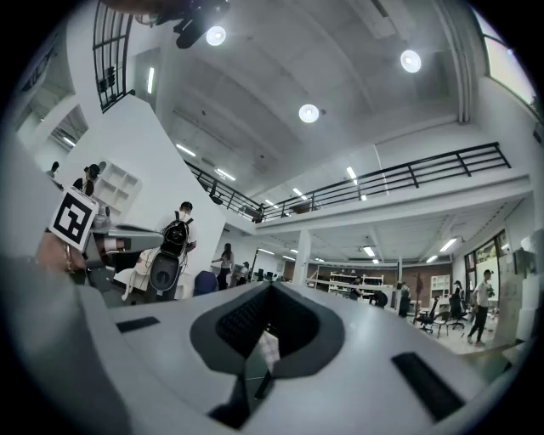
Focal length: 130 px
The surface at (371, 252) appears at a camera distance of 140.8 in.
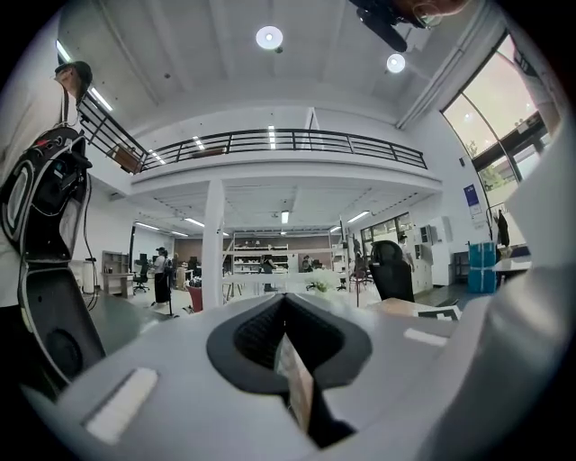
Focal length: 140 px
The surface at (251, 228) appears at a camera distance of 99.7 in.
